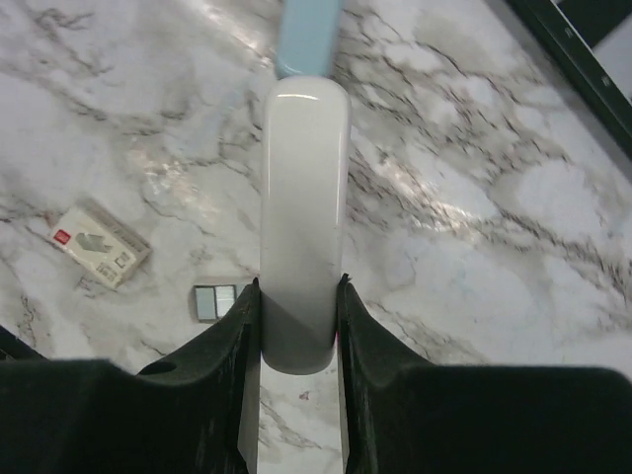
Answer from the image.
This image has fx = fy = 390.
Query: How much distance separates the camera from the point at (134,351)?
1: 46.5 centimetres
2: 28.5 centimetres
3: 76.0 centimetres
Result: 2: 28.5 centimetres
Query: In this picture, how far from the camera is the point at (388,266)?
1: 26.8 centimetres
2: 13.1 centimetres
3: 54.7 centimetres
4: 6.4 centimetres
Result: 1: 26.8 centimetres
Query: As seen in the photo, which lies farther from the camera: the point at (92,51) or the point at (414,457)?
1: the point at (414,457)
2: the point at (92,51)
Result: 2: the point at (92,51)
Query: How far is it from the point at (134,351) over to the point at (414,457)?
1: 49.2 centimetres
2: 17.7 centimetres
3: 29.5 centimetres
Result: 3: 29.5 centimetres
